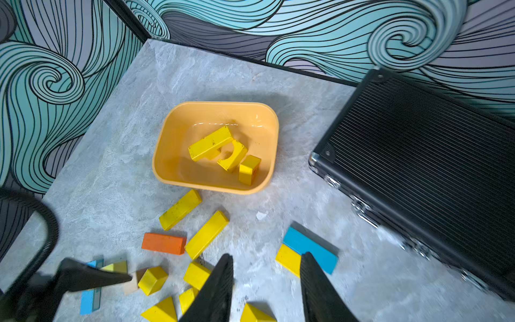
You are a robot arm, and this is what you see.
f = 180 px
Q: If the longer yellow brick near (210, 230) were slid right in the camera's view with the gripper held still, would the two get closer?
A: yes
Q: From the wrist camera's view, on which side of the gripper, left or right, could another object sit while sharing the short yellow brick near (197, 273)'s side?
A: left
